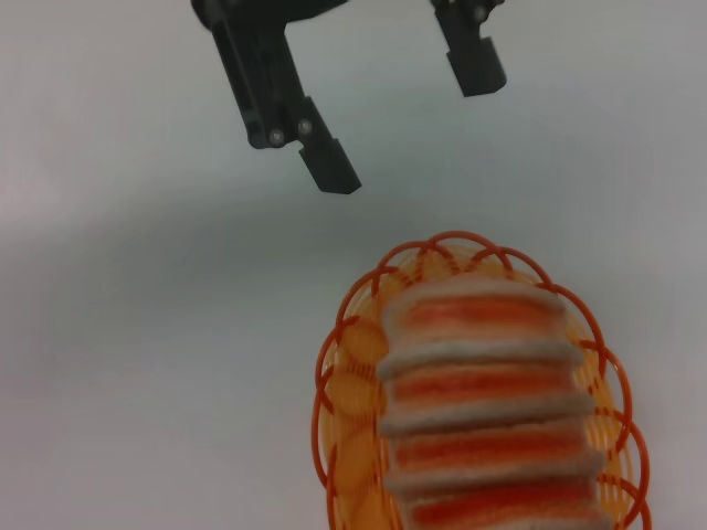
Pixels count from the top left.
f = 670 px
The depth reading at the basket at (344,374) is 31.6 cm.
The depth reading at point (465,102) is 38.0 cm.
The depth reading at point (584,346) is 33.3 cm.
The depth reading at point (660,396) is 32.6 cm.
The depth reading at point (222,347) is 32.4 cm.
